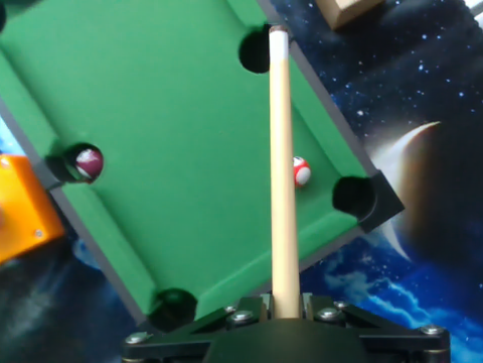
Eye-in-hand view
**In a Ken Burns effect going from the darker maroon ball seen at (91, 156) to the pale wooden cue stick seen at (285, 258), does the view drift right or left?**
right

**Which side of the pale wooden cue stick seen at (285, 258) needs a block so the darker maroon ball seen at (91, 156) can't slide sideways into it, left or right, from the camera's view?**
left

